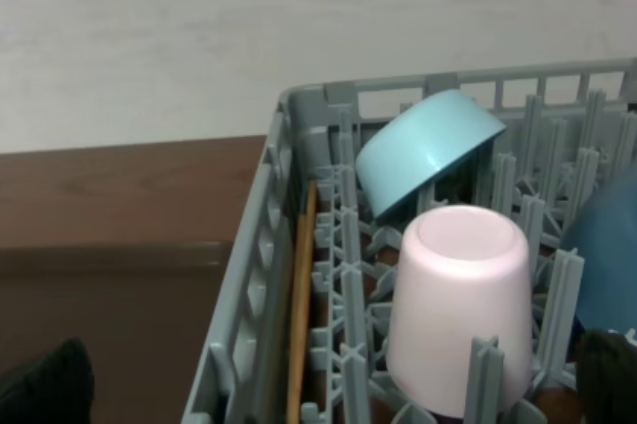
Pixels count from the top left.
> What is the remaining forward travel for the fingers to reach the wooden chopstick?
0.172 m
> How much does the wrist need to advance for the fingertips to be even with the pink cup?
0.104 m
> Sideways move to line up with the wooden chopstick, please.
left by 0.015 m
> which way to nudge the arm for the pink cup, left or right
right
